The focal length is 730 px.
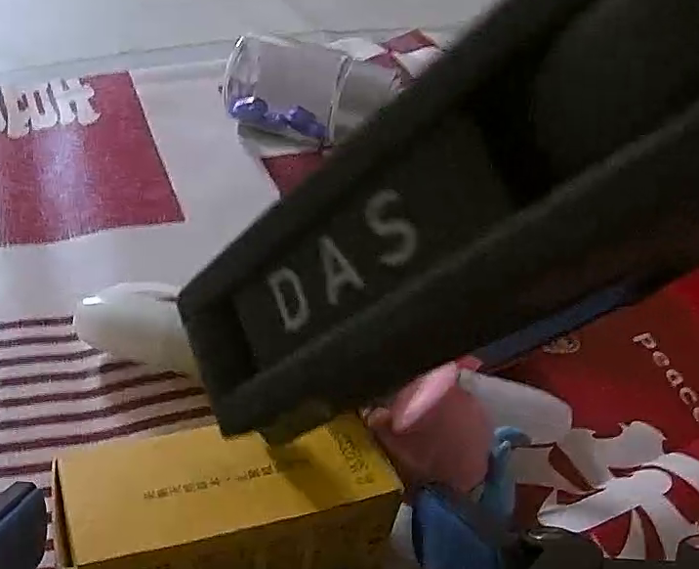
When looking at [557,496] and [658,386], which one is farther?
[658,386]

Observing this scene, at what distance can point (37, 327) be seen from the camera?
209 millimetres

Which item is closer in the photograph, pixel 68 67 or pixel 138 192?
pixel 138 192

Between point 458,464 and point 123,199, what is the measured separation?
0.543 ft

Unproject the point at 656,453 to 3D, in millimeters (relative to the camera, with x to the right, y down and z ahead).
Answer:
(95, 49, 206)

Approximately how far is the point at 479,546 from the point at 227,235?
17.3 cm

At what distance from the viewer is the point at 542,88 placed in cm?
5.4

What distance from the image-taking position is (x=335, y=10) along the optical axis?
1.441ft

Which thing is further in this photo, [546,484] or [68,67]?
[68,67]

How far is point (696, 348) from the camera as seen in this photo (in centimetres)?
24.2

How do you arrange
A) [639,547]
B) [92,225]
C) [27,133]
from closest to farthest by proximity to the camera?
[639,547]
[92,225]
[27,133]

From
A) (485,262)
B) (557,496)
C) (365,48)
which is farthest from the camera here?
(365,48)

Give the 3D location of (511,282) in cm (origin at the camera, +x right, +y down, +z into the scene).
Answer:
(1.3, 0.0, 5.8)

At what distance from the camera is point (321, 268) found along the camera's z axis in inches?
2.84

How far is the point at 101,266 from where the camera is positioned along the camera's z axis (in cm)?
23.4

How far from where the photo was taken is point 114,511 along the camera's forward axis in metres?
0.135

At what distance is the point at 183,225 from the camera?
0.842ft

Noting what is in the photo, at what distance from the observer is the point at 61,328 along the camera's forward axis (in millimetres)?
211

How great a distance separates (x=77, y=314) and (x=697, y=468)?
18.4 centimetres

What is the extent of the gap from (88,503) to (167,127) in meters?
0.206

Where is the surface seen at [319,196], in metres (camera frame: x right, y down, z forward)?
(-0.003, -0.008, 0.069)

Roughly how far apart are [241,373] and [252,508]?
68 millimetres

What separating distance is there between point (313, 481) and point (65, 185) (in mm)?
174
